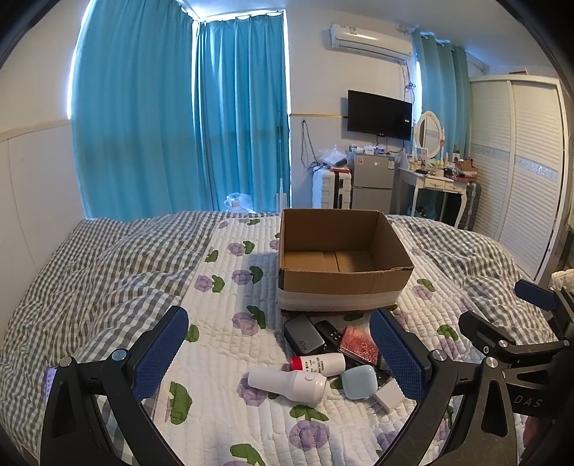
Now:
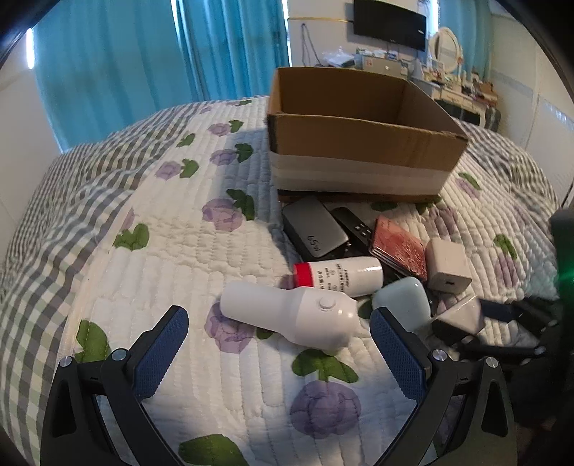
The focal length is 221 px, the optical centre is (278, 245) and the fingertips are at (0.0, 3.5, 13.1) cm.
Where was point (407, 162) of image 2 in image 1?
[367, 291]
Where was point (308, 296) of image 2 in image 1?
[299, 375]
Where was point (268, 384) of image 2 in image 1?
[276, 422]
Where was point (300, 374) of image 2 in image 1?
[295, 417]
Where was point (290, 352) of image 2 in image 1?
[288, 405]
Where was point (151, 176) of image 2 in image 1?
[191, 287]
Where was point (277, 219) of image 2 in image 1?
[280, 328]
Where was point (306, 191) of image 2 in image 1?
[299, 311]
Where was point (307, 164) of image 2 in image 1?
[301, 297]
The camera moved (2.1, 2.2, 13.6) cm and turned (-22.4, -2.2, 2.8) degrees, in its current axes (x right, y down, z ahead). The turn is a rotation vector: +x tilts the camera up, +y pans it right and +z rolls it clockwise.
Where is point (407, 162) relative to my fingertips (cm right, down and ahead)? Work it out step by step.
In image 1: (367, 291)
Lens distortion: too large to triangulate
Depth: about 18.2 cm
Right of the camera: about 12.8 cm
Down from the camera: about -8.3 cm
From the fingertips = (right, down, depth) - fingertips = (12.8, -8.3, 18.2) - (0.0, 3.5, 13.1) = (12.8, -11.8, 5.1) cm
Between the fingers? no
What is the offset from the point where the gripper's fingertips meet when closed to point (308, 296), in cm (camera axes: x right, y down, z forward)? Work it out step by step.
In image 1: (299, 375)
Lens distortion: too large to triangulate
Depth: about 14.1 cm
Right of the camera: about 2.0 cm
Down from the camera: about 3.4 cm
From the fingertips = (right, down, depth) - fingertips = (2.0, 3.4, 14.1) - (0.0, 3.5, 13.1) = (2.0, -0.1, 1.0) cm
Between the fingers? maybe
